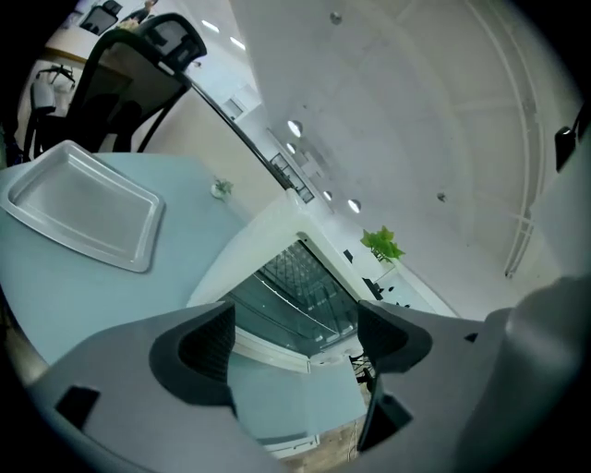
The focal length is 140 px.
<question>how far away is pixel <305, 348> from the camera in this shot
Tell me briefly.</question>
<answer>Estimated at 0.341 metres.</answer>
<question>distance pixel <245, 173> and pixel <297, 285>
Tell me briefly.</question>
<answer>Estimated: 0.578 metres.</answer>
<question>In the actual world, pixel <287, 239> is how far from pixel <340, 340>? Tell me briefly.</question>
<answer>~0.337 metres</answer>
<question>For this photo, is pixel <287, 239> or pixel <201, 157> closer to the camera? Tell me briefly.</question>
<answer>Pixel <287, 239> is in front.</answer>
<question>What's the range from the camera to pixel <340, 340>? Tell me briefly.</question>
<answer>Somewhere near 0.307 metres.</answer>
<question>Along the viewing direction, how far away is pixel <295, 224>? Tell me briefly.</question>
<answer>About 0.141 metres from the camera.</answer>
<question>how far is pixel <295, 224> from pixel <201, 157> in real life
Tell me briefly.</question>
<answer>They're about 0.767 metres apart.</answer>
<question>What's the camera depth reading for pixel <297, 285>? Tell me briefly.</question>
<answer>0.501 metres, roughly.</answer>
